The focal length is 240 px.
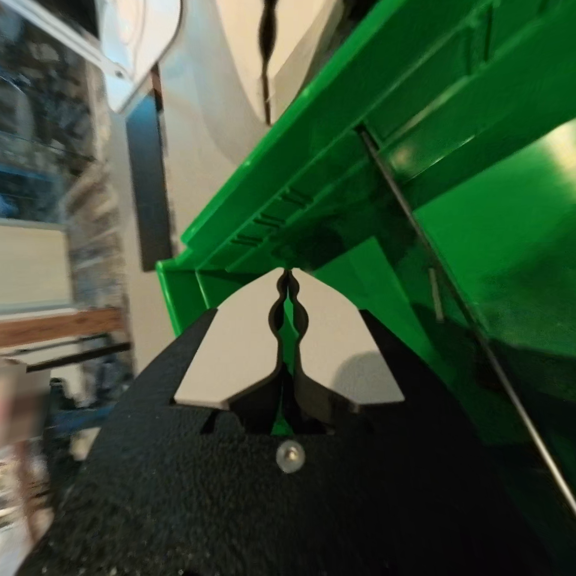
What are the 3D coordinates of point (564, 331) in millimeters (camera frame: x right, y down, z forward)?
(144, 22, 125)

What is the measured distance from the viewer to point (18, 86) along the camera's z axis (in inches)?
76.39

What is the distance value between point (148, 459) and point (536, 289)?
18.6 cm

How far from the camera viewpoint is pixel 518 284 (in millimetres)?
135

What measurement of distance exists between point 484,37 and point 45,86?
4.036 metres

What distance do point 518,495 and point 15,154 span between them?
4.088 metres

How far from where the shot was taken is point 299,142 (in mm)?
105

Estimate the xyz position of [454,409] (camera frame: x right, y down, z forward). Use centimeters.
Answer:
(4.3, 3.1, 6.2)

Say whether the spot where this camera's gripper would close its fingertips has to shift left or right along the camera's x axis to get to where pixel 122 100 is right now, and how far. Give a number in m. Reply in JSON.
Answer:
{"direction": "left", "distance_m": 0.269}

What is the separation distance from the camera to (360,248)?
18.4cm

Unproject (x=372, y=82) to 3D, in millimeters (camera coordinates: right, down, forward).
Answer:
(31, -77, 90)

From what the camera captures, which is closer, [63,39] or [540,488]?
[540,488]

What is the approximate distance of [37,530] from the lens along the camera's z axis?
1052mm

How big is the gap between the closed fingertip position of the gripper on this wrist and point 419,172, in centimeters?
10.8

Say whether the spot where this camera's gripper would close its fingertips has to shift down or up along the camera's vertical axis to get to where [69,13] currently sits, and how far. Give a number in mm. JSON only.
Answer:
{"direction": "up", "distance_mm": 882}

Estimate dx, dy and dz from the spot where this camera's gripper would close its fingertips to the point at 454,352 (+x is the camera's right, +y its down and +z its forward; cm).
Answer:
(10.6, 5.0, 1.0)

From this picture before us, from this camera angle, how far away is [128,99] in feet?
1.268

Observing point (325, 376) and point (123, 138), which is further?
point (123, 138)

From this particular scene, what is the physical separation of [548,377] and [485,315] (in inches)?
1.61

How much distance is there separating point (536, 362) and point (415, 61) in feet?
0.521

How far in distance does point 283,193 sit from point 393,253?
0.300 ft

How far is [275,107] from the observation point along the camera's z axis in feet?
0.417

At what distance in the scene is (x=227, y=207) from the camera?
12.8 cm

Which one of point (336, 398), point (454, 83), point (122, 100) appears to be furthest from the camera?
point (122, 100)

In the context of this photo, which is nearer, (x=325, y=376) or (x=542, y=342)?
(x=325, y=376)

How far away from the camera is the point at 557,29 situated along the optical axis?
0.093 metres

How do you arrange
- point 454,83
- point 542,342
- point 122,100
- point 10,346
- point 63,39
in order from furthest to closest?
point 10,346 → point 122,100 → point 63,39 → point 542,342 → point 454,83
